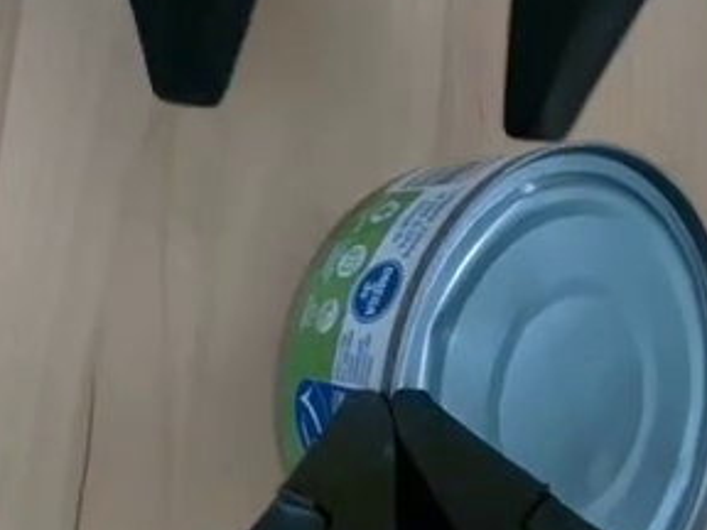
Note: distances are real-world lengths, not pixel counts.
Prompt: Compute the norm of the vector from the spot at pixel 50,337 to the spot at pixel 659,138.
Response: About 5.7 in apart.

Prompt: The spot at pixel 175,334 is how far from the camera?
Response: I'd say 6.5 in.

Prompt: I want the depth gap: how far behind the spot at pixel 416,182 is the spot at pixel 389,79?
Response: by 1.9 in

Prompt: If I'm looking through this camera, how far away is the spot at pixel 50,337?
Response: It's about 6.4 in away.

Prompt: Say which is nearer to the lens: the spot at pixel 659,138 or the spot at pixel 35,334.
Response: That would be the spot at pixel 35,334.

Prompt: Where along the depth axis is the spot at pixel 573,219, counting from the camera?
Response: About 4.9 in from the camera.

